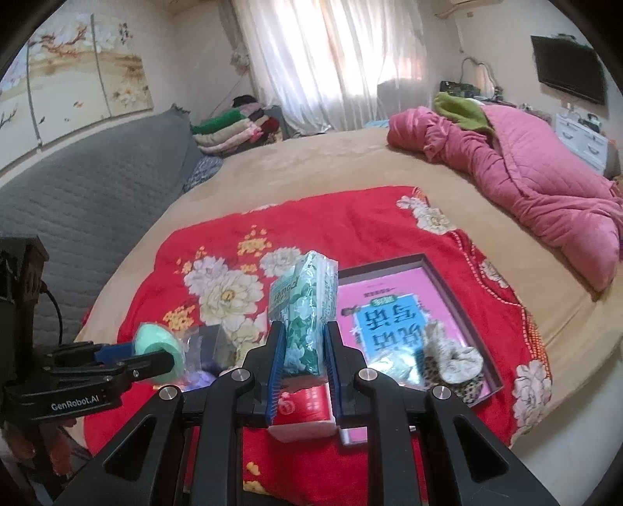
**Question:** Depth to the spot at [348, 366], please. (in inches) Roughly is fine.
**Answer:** It's 3 inches away.

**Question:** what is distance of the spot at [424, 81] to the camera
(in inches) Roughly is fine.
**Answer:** 82 inches or so.

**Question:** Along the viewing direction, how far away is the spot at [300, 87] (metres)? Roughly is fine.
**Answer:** It's 2.13 metres away.

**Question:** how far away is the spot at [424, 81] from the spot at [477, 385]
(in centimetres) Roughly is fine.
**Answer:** 334 centimetres

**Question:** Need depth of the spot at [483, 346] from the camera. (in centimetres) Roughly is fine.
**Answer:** About 26 centimetres.

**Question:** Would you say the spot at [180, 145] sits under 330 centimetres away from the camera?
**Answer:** yep

